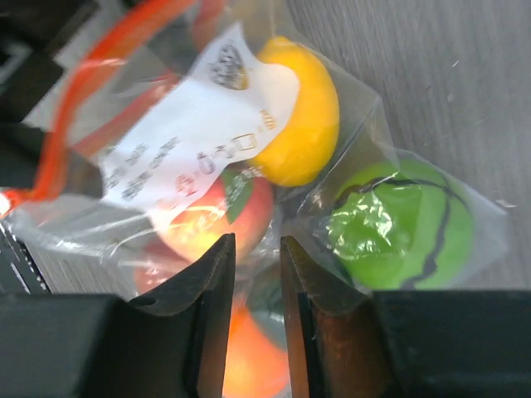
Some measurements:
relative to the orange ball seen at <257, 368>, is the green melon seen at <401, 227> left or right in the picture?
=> right
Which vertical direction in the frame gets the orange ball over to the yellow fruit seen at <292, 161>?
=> up
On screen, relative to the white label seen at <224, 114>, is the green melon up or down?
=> down
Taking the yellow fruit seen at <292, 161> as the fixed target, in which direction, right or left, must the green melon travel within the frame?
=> left
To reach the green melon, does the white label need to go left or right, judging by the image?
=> right
